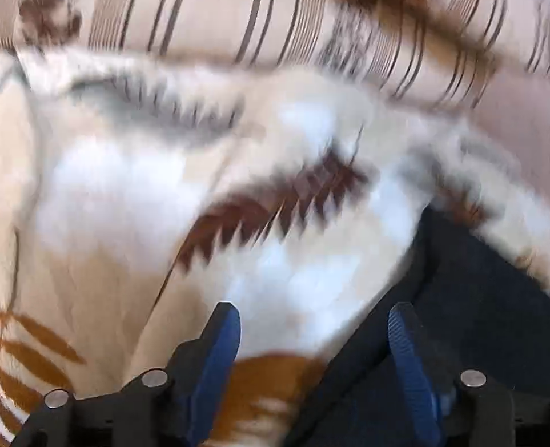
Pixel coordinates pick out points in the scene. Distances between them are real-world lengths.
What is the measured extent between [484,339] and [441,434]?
0.641ft

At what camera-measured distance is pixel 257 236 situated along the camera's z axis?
0.199 metres

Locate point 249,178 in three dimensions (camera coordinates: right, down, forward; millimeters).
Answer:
(-15, -26, 200)

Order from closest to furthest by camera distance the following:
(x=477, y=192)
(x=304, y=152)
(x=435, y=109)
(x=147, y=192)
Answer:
(x=147, y=192)
(x=304, y=152)
(x=477, y=192)
(x=435, y=109)

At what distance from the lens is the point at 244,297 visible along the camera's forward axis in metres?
0.193

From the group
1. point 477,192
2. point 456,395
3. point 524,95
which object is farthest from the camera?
point 524,95

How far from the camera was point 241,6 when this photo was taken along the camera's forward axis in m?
0.253

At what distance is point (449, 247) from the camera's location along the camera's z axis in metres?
0.262

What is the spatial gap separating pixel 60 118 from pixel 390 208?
25.7 centimetres

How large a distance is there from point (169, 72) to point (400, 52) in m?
0.237

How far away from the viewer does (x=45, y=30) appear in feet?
0.675

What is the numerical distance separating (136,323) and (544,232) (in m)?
0.512

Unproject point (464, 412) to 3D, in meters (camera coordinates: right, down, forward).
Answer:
(0.040, 0.042, 0.061)

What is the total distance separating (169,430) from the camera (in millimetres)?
64

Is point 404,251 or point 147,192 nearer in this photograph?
point 147,192

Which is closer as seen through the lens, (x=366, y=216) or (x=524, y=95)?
(x=366, y=216)

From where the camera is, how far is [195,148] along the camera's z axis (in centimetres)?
22.7

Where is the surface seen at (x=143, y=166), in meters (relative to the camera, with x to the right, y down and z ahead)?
(-0.084, -0.035, 0.209)

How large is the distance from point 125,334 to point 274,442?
0.295 ft

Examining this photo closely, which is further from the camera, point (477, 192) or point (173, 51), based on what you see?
point (477, 192)

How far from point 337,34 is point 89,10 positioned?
0.734 feet

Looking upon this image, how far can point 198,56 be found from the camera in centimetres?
27.5

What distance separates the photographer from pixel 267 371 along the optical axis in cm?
17.3
